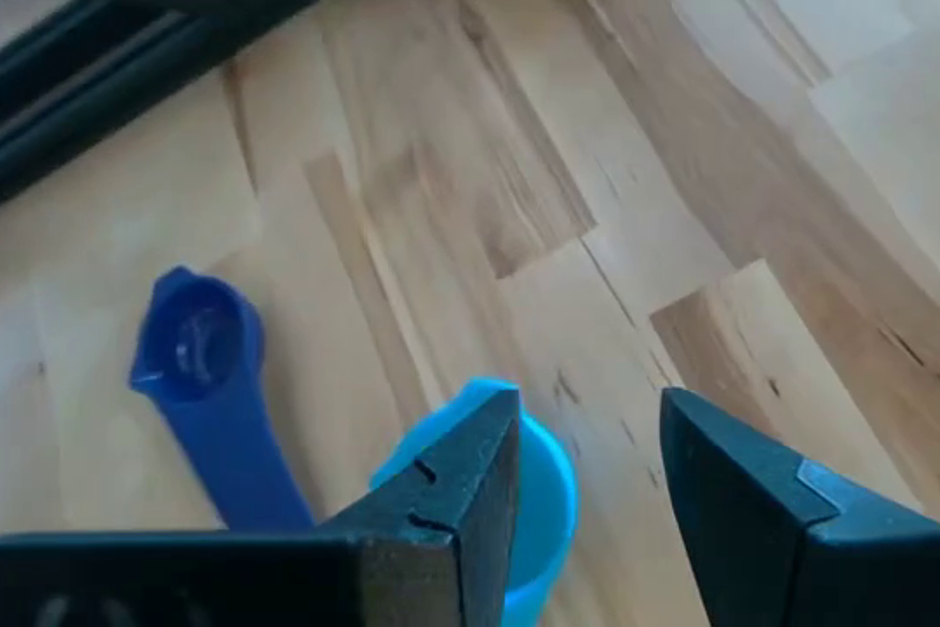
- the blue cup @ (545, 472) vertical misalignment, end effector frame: down by 5 cm
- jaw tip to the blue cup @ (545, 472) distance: 6 cm
